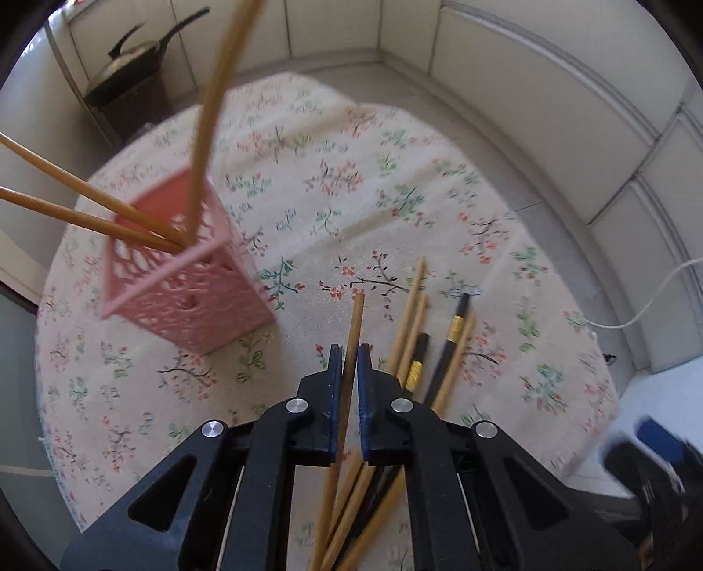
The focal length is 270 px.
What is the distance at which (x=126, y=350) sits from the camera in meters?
0.174

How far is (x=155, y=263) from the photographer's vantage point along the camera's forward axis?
5.48 inches

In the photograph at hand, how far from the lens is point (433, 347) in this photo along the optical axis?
18.2cm

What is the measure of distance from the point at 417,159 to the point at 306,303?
19.0 centimetres

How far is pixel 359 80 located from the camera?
853 mm

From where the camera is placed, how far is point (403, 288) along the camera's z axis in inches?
7.92

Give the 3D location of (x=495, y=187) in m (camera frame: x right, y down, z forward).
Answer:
(0.382, -0.262, 0.609)

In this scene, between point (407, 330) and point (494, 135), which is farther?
point (494, 135)

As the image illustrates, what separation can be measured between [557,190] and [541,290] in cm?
56.1

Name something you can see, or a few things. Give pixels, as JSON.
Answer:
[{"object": "single light bamboo chopstick", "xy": [354, 325]}]

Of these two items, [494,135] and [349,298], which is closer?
[349,298]

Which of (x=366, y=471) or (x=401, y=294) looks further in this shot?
(x=401, y=294)

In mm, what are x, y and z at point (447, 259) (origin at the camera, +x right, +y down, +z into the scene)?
(78, -22, 211)

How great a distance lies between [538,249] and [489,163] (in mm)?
583

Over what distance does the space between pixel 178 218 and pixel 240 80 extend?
1.105 m

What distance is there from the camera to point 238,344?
0.183 metres

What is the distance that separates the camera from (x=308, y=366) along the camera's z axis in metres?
0.178

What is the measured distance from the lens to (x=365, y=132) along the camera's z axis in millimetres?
282
